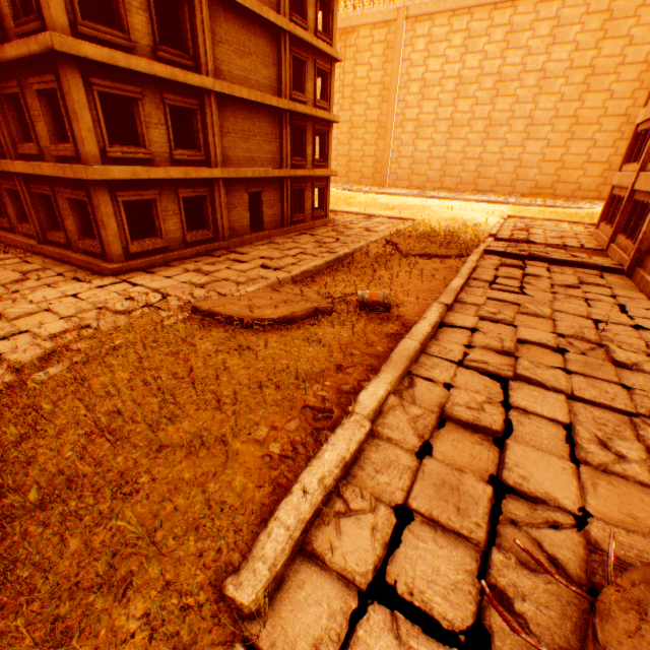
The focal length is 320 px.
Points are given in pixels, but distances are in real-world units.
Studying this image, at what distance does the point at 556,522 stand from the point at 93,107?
47.0ft

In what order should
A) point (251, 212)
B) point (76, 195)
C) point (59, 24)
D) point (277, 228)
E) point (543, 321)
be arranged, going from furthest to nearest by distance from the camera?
point (251, 212) > point (277, 228) > point (76, 195) > point (59, 24) > point (543, 321)

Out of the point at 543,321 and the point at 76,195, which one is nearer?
the point at 543,321

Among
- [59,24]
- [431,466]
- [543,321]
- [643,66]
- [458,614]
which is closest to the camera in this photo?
[458,614]

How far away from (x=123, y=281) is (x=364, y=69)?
43.9m

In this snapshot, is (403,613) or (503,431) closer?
(403,613)

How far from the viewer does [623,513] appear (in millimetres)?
3488

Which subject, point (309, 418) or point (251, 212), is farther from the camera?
point (251, 212)

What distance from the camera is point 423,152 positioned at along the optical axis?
40500 mm

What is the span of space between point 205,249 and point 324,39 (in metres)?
14.0

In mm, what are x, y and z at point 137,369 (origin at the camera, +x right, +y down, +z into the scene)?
(-3110, 733, 5395)

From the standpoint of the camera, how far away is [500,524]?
336 centimetres

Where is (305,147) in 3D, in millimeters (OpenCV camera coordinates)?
(-1157, -10352, 18984)

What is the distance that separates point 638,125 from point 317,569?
25.3m

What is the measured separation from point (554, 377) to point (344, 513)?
458 centimetres

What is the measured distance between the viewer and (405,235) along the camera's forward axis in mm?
18391

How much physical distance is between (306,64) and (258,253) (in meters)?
11.1

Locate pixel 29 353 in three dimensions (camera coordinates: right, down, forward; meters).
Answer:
(-5.98, 0.59, 6.59)

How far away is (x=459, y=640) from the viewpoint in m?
2.52

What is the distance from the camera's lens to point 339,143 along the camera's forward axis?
45281 millimetres

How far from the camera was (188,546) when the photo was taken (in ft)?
9.29

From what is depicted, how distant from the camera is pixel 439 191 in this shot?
40375 millimetres

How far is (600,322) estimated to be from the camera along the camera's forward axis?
26.7ft
